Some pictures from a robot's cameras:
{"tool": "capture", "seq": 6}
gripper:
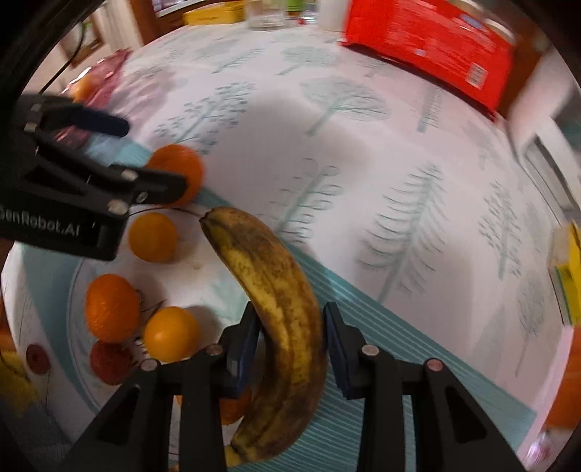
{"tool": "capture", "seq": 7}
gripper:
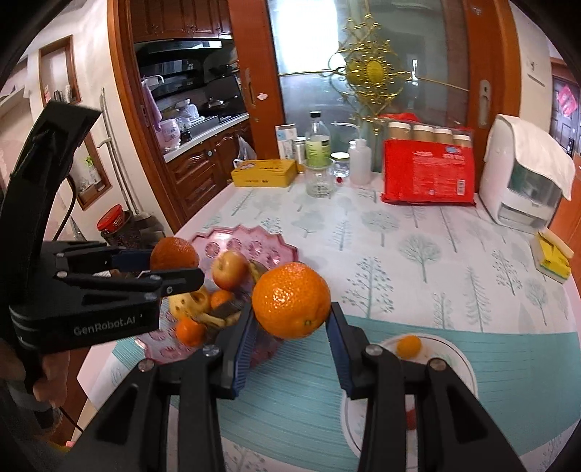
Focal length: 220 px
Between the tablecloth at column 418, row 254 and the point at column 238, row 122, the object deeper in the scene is the point at column 238, row 122.
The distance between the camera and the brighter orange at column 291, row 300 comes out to 99 mm.
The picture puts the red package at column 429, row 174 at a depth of 435 mm.
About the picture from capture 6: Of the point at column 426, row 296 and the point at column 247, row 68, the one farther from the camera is the point at column 247, row 68.
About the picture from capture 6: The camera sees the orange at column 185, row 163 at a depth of 120 mm.
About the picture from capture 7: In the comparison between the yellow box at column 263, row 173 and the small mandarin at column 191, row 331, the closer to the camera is the small mandarin.
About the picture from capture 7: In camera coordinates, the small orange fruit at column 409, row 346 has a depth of 237 mm.
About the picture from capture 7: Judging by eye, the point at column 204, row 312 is 304 mm from the camera.
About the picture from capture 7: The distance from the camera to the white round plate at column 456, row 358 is 226 mm.
